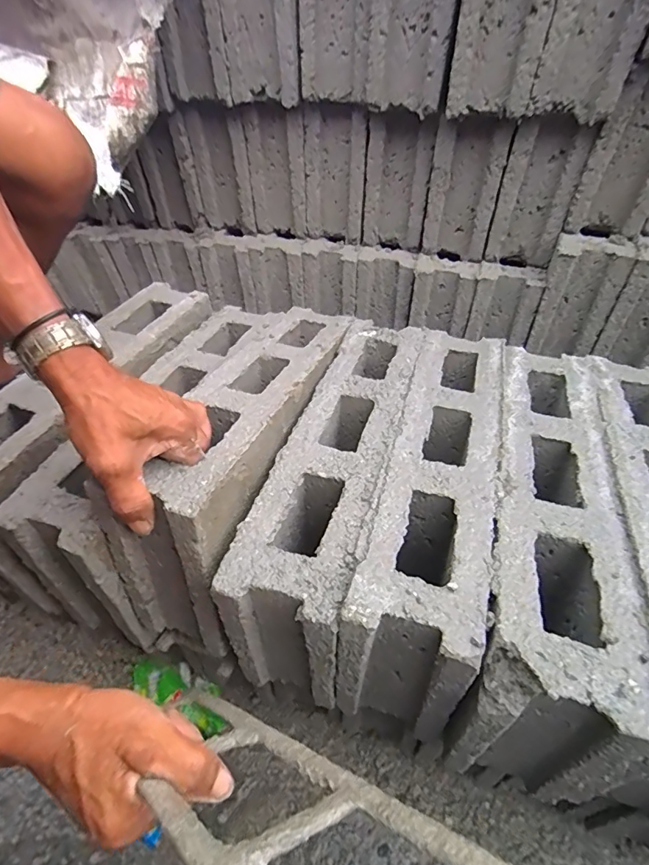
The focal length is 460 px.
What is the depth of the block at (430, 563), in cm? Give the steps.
Edge pixels: (495, 342), (388, 716)
Physical size ≈ 40.9 cm
Size in the image = √((495 - 388)² + (716 - 342)²) = 389 px
Distance from the camera = focal length · physical size / size in the image = 460 · 40.9 / 389 = 48.4 cm
